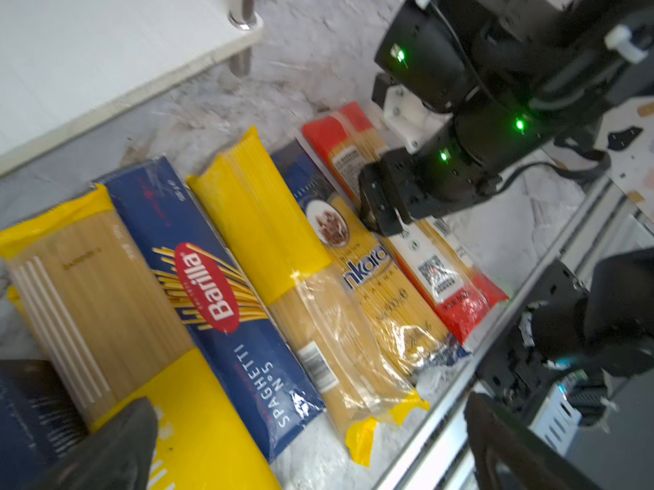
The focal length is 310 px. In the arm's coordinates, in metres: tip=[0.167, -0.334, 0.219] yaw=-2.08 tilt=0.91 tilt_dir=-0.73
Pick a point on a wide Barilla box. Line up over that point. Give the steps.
Wide Barilla box: at (275, 399)
Spot straight below the gripper: (256, 392)
Offset right in the image ≈ 0.016 m
Offset up in the image ≈ -0.005 m
Image right, in the arm's axes = (cos(yaw), sin(yaw)) = (cos(-2.08), sin(-2.08)) = (-0.487, -0.873)
Image up, in the arm's axes = (-sin(yaw), cos(yaw)) = (0.873, -0.487)
Move = offset right * image right + offset up * image up = 0.016 * (-0.487, -0.873) + (-0.005) * (0.873, -0.487) = (-0.012, -0.012) m
Target = tip + move = (0.167, -0.334) + (-0.012, -0.012) = (0.155, -0.346) m
Length of the move = sqrt((-0.012)^2 + (-0.012)^2) = 0.017 m
Lined up to begin with (within 0.02 m)? 0.017 < 0.02, so yes
